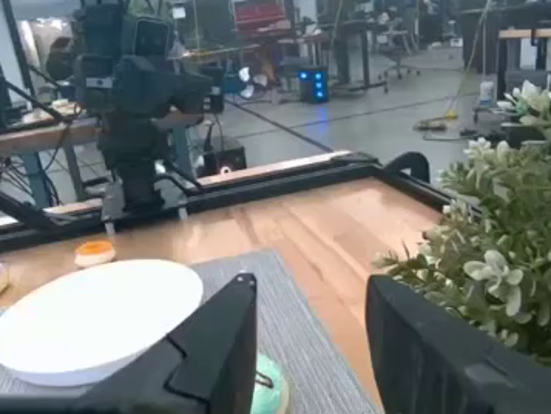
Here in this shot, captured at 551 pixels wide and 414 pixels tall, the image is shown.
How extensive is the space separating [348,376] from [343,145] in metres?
3.251

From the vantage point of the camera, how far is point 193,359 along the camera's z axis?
0.229 feet

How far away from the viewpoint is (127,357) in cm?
39.5

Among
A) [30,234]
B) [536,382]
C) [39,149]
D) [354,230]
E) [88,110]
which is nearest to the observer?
[536,382]

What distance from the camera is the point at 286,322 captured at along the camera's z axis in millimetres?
454

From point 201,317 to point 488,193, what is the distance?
0.126 metres

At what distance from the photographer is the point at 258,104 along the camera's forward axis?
14.646 ft

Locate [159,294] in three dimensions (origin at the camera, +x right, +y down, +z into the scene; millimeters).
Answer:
(-120, 90, 512)

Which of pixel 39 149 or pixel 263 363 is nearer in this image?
pixel 263 363

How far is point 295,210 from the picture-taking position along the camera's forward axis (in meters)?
0.728

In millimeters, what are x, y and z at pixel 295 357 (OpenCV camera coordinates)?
(16, 122, 402)

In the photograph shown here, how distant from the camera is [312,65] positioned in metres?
4.444

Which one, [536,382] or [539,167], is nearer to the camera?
[536,382]

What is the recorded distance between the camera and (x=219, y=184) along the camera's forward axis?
2.732 ft

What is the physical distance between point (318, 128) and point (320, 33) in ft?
3.258

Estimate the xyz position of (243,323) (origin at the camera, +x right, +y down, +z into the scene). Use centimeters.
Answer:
(-0.6, 2.0, 8.5)

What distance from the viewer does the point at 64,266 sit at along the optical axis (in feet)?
2.080

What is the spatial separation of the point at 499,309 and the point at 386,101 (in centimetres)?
452.3

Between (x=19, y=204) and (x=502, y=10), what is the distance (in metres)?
3.831

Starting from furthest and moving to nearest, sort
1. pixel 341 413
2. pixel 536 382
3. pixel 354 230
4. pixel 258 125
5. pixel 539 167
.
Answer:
1. pixel 258 125
2. pixel 354 230
3. pixel 341 413
4. pixel 539 167
5. pixel 536 382

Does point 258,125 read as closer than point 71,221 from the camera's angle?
No

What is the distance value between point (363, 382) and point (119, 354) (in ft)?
0.681

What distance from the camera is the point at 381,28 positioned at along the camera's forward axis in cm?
446.4
